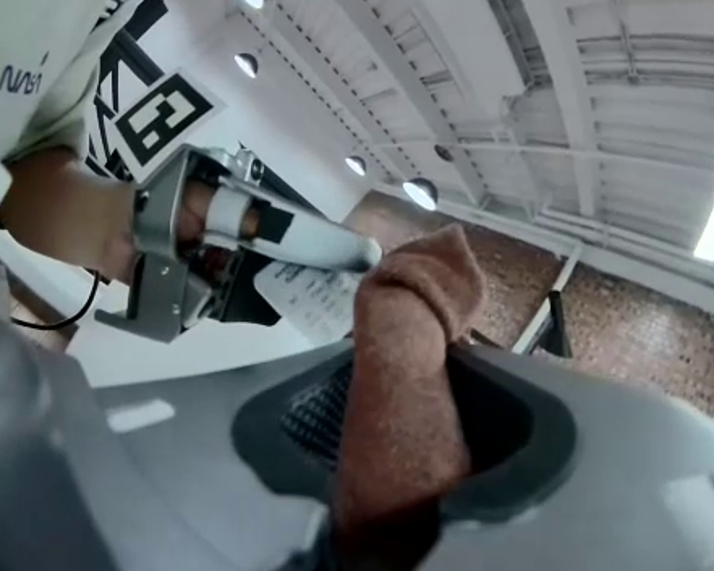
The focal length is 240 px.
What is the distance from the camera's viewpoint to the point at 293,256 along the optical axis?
0.418ft

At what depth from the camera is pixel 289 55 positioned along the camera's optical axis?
3.842 m

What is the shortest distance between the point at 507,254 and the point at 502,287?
0.502m

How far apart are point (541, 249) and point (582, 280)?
693 millimetres

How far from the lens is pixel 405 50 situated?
6.370 ft

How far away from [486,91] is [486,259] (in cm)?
233.2

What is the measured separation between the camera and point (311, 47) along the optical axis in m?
2.984

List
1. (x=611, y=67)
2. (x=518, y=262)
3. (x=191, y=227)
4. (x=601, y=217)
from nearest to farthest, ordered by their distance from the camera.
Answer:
(x=191, y=227), (x=611, y=67), (x=601, y=217), (x=518, y=262)

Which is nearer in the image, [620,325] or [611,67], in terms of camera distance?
[611,67]

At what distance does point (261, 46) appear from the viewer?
3670 millimetres

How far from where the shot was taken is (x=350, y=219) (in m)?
6.777

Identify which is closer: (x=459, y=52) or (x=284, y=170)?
(x=459, y=52)

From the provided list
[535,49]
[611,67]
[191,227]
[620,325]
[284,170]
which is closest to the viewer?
[191,227]

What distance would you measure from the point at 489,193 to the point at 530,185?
1389 mm

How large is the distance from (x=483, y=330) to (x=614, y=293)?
5.291ft

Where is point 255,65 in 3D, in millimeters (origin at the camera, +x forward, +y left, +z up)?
(3141, 2021, 3654)

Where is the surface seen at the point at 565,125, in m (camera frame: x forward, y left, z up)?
(1.193, -1.624, 1.194)

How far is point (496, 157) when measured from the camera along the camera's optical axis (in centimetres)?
258.6

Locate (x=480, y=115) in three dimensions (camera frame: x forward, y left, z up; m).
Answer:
(2.136, -1.395, 1.947)

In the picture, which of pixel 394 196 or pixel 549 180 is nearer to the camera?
pixel 549 180

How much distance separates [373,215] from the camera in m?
6.020

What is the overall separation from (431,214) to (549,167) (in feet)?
8.547

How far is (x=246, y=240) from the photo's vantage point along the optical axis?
12.6cm
